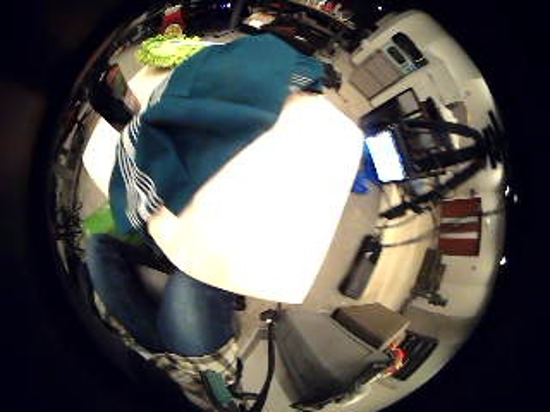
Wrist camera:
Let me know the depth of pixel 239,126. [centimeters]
~17.0 centimeters
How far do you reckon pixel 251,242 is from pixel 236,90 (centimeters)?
~23.8 centimeters
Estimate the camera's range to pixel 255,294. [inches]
~6.9 inches
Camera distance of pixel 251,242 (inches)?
~7.3 inches
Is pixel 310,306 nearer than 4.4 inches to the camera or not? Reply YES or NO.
NO
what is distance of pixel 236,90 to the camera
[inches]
~6.2 inches
